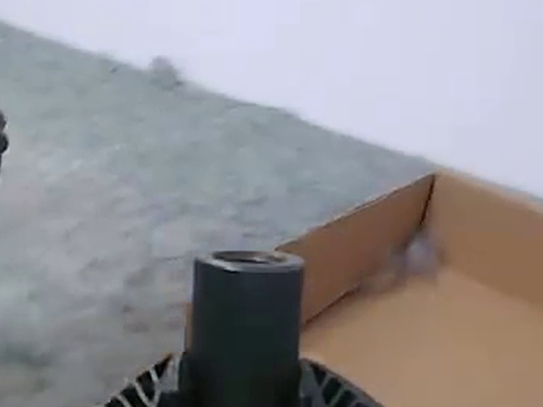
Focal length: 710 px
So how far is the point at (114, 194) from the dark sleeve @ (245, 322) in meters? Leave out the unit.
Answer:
0.254
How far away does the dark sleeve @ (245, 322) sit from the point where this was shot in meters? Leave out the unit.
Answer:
0.113
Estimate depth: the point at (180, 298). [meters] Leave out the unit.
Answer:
0.279
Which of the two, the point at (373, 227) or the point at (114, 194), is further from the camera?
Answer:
point at (114, 194)
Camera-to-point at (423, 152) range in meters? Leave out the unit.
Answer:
0.458
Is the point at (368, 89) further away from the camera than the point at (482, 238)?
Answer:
yes
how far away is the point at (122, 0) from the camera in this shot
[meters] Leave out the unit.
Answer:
0.556
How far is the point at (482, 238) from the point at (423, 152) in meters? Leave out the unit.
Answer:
0.159
